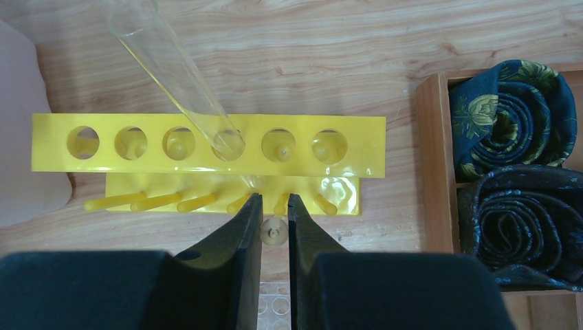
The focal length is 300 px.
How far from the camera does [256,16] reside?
280 mm

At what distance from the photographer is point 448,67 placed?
273mm

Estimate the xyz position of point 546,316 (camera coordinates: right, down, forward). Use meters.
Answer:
(0.216, 0.129, 0.246)

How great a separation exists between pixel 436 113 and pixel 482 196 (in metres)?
0.072

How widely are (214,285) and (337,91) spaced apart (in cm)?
25.0

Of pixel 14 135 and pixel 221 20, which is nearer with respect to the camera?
pixel 14 135

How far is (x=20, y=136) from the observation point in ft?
0.740

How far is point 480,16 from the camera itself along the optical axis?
273 millimetres

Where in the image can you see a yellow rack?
[207,144]

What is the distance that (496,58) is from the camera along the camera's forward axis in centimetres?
27.2

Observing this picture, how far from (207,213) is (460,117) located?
0.227 m

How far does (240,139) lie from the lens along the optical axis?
17.8 centimetres

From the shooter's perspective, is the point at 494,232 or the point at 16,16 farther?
the point at 16,16

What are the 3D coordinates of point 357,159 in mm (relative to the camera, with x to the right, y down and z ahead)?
(42, -2, 180)

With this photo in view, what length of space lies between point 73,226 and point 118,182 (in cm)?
7.0

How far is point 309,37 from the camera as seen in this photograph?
278 millimetres

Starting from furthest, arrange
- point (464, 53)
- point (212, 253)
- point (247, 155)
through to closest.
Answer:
point (464, 53) > point (247, 155) > point (212, 253)

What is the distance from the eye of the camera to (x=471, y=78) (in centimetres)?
22.1

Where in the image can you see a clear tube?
(274, 230)
